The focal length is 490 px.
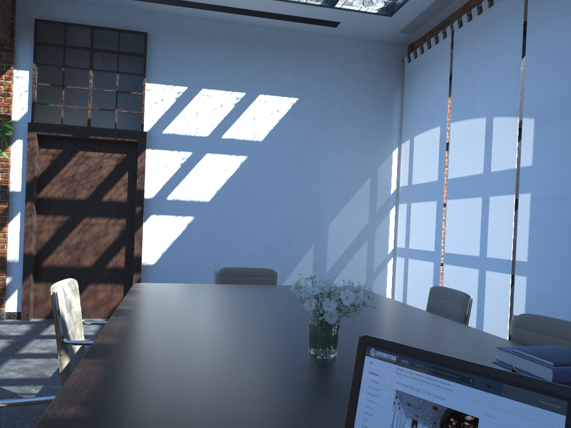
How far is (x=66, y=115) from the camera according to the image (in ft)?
20.2

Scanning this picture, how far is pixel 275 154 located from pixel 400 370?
6.10 meters

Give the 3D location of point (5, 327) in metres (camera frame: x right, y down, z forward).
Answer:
(-3.19, 1.08, 5.64)

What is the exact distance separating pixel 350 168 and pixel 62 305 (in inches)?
200

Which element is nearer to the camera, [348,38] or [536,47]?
[536,47]

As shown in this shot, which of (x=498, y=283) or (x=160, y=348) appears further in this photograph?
(x=498, y=283)

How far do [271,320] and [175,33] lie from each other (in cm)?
520

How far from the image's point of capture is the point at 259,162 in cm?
674

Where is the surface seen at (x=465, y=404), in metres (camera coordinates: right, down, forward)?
(0.27, 0.26, 0.75)

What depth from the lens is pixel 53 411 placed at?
121 cm

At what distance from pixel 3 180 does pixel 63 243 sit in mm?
1022

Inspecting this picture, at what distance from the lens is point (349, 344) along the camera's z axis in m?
2.06

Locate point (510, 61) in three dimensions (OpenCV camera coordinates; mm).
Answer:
(2188, -1675, 4805)

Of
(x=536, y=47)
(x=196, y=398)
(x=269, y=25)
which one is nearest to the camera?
(x=196, y=398)

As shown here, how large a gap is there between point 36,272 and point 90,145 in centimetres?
173

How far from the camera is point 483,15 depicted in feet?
17.3

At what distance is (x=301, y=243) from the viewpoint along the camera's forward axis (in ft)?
22.6

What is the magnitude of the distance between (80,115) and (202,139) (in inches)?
60.3

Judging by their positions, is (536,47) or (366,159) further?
(366,159)

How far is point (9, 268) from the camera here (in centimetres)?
610

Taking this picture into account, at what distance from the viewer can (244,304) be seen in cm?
298

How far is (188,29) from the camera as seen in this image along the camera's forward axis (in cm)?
650

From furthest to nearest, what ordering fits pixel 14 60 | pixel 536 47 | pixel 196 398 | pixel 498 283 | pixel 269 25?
1. pixel 269 25
2. pixel 14 60
3. pixel 498 283
4. pixel 536 47
5. pixel 196 398
